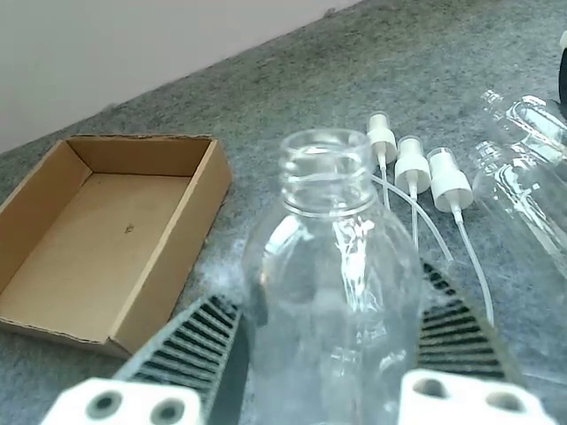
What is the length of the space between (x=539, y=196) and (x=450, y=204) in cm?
5.5

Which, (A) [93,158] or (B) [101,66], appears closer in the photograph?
(A) [93,158]

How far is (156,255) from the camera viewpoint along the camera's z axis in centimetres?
23.0

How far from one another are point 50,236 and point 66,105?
16.8 centimetres

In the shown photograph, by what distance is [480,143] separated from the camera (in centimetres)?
28.4

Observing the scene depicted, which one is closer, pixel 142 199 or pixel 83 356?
pixel 83 356

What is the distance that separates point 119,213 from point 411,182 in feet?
0.73

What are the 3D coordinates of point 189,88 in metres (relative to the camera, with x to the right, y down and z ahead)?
(-0.099, -0.130, 0.421)

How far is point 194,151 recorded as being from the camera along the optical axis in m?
0.30

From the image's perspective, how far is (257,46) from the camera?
445 mm

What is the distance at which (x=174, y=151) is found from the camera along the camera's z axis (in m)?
0.31

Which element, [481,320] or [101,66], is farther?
[101,66]

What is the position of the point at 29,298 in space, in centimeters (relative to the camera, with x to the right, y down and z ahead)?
(-17.9, 6.1, 28.3)

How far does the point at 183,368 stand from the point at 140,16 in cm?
39.1

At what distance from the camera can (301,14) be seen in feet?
1.46

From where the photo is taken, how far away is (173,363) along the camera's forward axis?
0.09m

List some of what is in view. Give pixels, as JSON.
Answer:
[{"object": "clear bottle", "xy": [330, 266]}]

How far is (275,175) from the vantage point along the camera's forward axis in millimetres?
309
